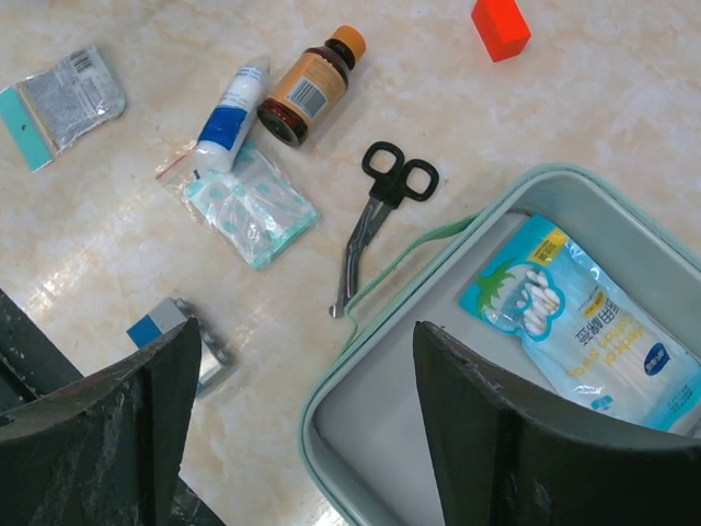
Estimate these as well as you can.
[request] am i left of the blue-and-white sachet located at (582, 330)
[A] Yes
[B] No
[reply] A
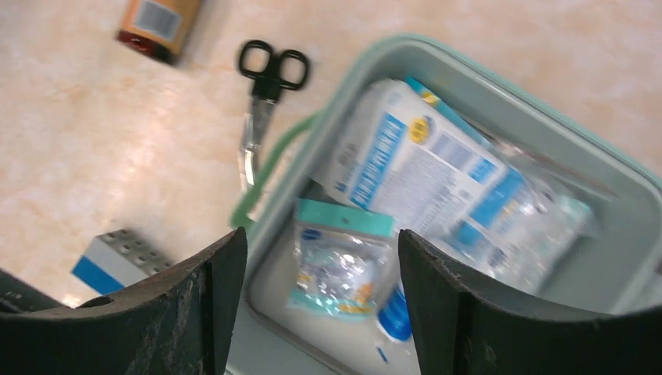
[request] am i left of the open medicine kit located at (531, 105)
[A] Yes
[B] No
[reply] A
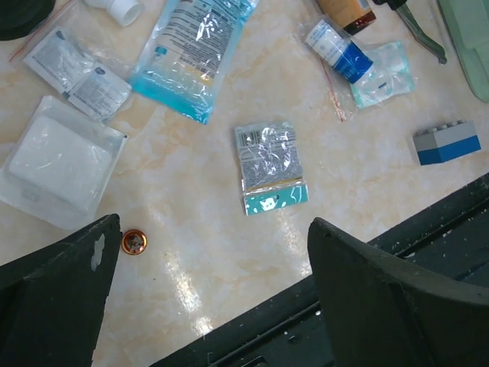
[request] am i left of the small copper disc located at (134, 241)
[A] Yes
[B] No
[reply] B
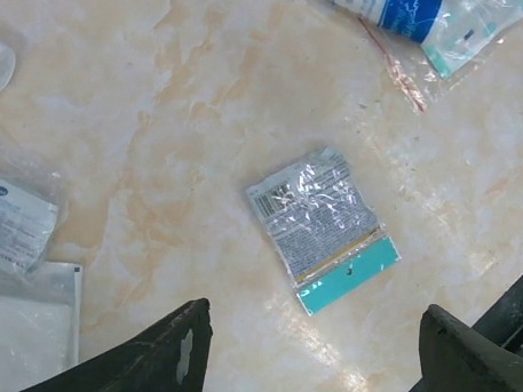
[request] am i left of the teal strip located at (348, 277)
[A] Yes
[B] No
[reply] A
